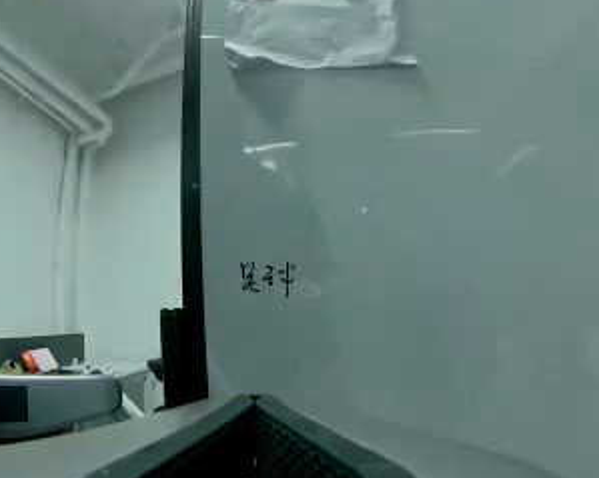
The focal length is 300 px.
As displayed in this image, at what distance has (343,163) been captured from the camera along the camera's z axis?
275mm

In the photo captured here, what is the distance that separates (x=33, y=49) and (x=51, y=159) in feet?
3.35

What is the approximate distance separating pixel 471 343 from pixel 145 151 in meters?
2.82

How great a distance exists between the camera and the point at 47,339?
167.6 centimetres

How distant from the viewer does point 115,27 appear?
2008mm

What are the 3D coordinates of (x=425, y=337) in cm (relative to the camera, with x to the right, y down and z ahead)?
(10.7, 8.1, 24.4)

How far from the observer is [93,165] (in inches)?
97.72

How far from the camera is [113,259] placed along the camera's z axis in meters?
2.28

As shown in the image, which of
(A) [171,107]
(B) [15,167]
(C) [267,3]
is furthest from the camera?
(A) [171,107]

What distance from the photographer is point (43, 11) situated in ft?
5.14

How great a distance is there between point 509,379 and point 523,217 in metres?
0.15

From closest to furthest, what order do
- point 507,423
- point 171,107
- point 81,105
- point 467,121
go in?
point 507,423, point 467,121, point 81,105, point 171,107

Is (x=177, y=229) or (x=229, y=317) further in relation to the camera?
(x=177, y=229)

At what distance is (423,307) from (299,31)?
0.31 meters

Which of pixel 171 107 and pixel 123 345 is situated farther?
pixel 171 107

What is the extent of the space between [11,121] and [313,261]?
279.0 cm

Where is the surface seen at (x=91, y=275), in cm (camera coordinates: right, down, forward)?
(-181.1, 30.5, 227.8)

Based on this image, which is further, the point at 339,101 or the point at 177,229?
the point at 177,229

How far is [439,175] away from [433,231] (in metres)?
0.05

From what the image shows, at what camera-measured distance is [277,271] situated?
25.8 centimetres

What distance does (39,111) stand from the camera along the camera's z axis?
195.3 cm

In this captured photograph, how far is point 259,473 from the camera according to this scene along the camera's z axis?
3.55 inches

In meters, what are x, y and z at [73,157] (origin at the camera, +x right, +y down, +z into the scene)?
(-2.052, -0.791, 2.309)
